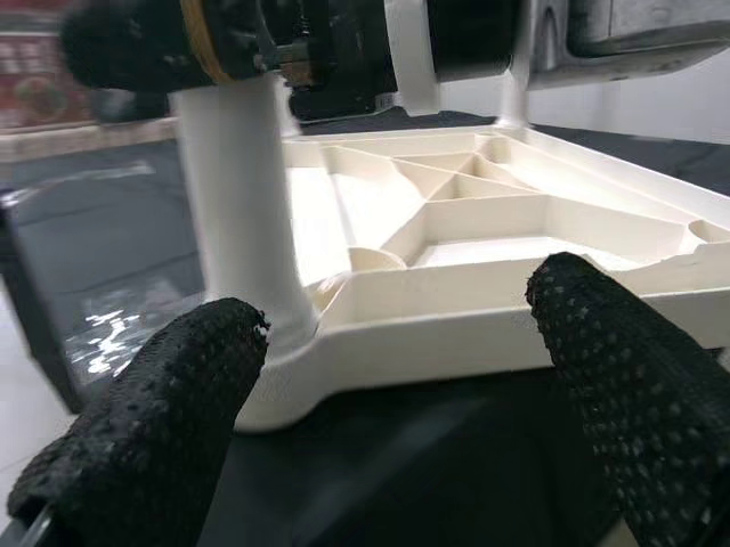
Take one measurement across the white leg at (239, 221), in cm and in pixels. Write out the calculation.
True span ≈ 3.4 cm
Edge pixels: (196, 229), (288, 214)
Apparent span = sqrt((288 - 196)^2 + (229 - 214)^2) = 93 px
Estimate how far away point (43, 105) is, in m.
0.99
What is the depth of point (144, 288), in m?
0.31
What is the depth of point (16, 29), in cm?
93.6
